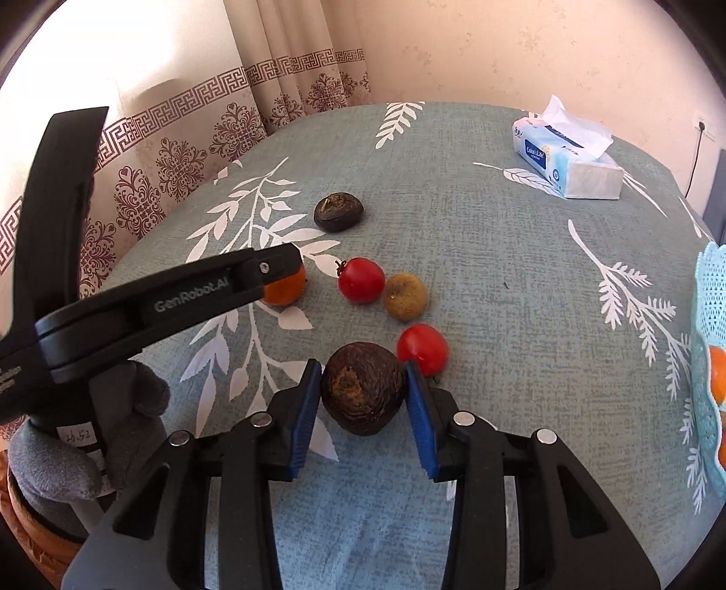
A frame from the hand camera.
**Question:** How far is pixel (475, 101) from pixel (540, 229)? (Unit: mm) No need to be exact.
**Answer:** 921 millimetres

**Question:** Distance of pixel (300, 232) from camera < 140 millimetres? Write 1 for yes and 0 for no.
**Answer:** 0

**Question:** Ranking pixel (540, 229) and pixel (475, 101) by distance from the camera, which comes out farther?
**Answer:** pixel (475, 101)

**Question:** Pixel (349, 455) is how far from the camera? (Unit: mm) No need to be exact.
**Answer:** 120 millimetres

